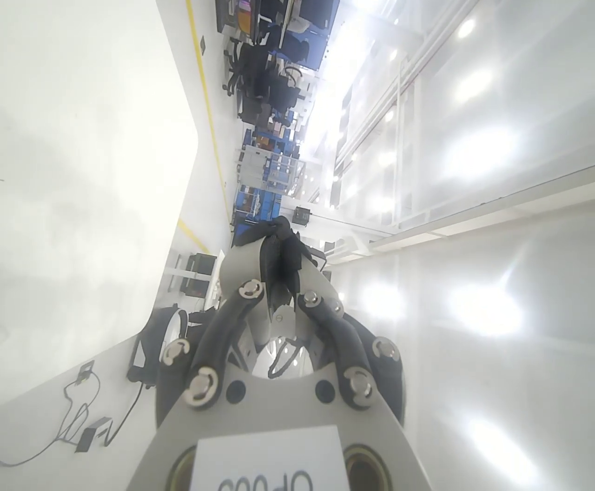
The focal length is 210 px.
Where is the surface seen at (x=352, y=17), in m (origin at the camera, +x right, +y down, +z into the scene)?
(1.478, -5.028, 4.608)

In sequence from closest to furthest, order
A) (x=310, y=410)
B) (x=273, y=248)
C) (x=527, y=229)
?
(x=310, y=410) < (x=273, y=248) < (x=527, y=229)

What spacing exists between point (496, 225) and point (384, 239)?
216.6 cm

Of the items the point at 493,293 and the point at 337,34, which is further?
the point at 337,34

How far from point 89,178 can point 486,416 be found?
5.150 m

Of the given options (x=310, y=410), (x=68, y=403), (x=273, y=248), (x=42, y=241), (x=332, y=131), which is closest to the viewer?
(x=310, y=410)

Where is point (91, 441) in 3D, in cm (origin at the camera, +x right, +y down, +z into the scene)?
(-146.7, 148.9, 156.1)

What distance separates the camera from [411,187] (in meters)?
5.132

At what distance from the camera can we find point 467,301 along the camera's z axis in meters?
3.846

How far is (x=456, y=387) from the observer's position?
355.1 centimetres

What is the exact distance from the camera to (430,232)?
4.654m

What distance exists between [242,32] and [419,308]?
555.4 centimetres

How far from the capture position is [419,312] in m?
4.516

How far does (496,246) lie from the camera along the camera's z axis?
12.362ft

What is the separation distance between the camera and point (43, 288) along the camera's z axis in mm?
251

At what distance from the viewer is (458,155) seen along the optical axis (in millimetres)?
4247

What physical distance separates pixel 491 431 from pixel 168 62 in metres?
5.231

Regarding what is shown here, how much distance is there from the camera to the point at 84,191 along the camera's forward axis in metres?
0.282

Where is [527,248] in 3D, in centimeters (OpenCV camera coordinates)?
(395.7, 8.1, 339.0)

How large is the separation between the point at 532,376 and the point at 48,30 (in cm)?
498.5

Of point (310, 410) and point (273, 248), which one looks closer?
point (310, 410)

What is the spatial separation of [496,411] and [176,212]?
4.964 m

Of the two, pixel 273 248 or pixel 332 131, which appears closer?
pixel 273 248
